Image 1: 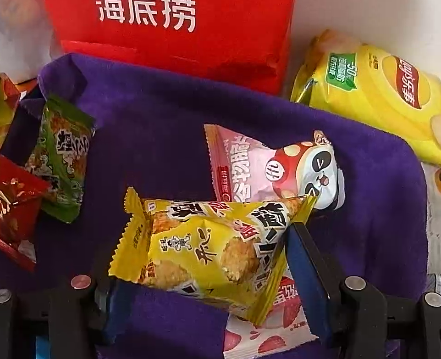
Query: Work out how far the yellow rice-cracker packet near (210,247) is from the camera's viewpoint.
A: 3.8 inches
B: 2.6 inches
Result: A
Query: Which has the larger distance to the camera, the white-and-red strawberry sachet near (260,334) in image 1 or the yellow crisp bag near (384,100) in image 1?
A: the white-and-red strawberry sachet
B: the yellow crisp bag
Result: B
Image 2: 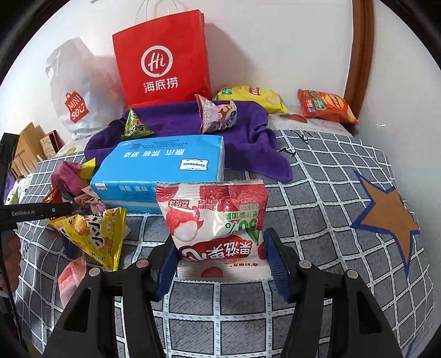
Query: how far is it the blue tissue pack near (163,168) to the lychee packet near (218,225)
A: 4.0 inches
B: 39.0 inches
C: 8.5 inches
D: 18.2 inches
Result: A
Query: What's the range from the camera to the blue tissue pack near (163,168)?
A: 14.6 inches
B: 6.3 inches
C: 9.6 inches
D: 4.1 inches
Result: B
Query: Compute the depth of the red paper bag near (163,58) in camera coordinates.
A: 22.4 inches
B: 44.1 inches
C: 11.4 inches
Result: C
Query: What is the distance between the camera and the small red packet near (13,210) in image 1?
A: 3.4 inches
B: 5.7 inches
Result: B
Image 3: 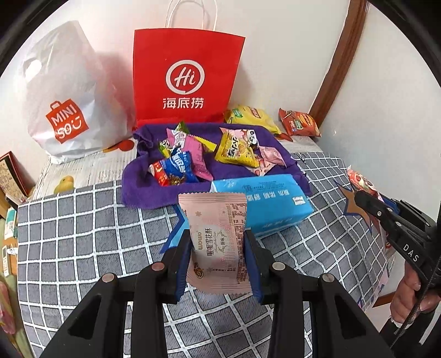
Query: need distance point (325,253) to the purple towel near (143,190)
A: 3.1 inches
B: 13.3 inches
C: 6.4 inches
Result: B
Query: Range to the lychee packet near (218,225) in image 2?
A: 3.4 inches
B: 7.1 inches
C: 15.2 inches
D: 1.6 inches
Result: A
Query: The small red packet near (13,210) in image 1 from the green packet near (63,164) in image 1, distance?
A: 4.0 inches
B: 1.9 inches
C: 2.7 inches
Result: B
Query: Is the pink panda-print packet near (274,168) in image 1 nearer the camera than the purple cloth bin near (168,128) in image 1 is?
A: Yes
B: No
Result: A
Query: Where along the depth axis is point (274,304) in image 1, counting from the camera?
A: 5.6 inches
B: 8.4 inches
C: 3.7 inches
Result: A
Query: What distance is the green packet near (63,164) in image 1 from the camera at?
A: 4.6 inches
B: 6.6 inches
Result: B
